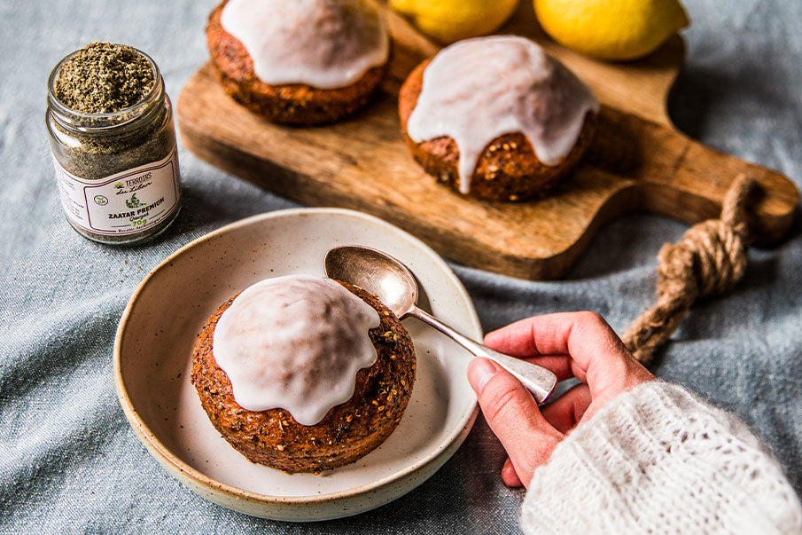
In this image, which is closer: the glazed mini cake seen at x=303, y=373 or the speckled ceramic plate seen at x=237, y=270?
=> The glazed mini cake
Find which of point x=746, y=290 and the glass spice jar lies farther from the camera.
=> Point x=746, y=290
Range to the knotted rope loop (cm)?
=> 58.6 cm
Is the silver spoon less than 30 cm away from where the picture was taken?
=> No
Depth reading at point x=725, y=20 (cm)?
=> 74.0 cm
